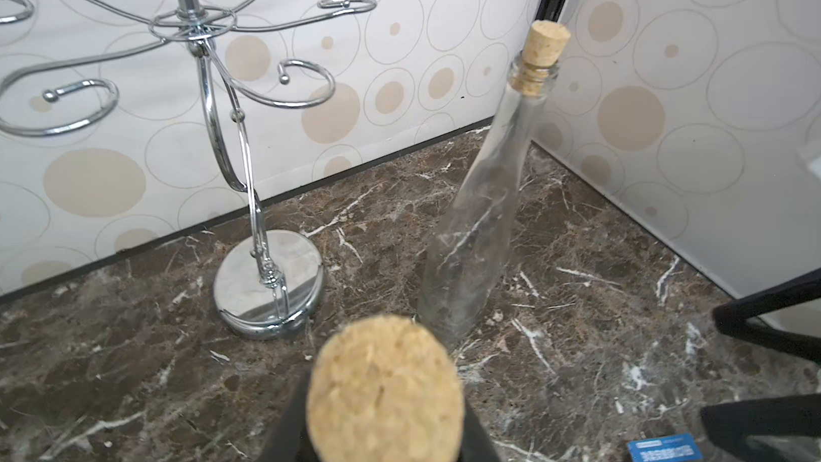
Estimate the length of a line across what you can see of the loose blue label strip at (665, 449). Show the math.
Real size ~ 7.1 cm
Edges: (631, 455), (697, 445)
Size in the image = sqrt((697 - 631)**2 + (455 - 445)**2) = 67 px
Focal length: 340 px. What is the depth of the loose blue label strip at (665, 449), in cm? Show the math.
Depth = focal length * real size / size in the image = 340 * 7.1 / 67 = 36.0 cm
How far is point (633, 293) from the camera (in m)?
0.463
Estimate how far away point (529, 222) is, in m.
0.541
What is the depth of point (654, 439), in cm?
35.3
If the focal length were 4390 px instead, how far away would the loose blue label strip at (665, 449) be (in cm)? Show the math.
Depth = focal length * real size / size in the image = 4390 * 7.1 / 67 = 465.2 cm
